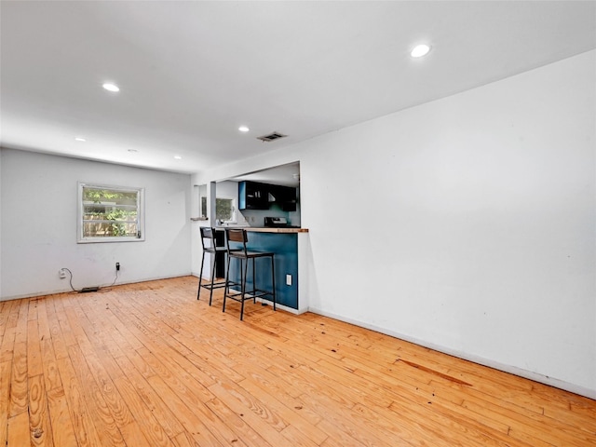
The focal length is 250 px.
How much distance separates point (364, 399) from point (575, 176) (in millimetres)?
2116

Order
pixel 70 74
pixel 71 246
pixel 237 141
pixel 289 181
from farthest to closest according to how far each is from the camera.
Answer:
pixel 289 181 → pixel 71 246 → pixel 237 141 → pixel 70 74

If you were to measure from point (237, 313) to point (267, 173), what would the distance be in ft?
10.2

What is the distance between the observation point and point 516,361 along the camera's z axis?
1958mm

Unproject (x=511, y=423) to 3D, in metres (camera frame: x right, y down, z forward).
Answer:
(1.25, 1.17, 1.48)

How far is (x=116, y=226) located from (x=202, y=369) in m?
4.19

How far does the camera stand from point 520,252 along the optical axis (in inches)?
76.7

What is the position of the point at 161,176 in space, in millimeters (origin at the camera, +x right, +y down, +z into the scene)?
(-2944, -1015, 5457)

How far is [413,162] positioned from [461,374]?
6.10 ft

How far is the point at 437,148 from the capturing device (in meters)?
2.35

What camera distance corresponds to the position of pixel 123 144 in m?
3.65

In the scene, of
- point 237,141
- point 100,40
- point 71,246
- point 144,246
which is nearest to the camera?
point 100,40

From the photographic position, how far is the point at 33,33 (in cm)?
150

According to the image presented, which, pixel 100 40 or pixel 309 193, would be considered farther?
pixel 309 193

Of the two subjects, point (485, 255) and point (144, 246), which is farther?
point (144, 246)

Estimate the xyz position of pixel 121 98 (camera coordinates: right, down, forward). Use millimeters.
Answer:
(-1600, -1136, 2293)

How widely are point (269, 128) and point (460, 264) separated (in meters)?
2.46

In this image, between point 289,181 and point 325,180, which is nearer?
point 325,180

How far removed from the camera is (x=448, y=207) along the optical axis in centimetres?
229

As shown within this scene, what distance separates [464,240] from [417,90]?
1.37 metres

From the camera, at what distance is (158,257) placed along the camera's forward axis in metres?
5.40

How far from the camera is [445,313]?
2.30 m

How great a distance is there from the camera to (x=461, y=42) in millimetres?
1615
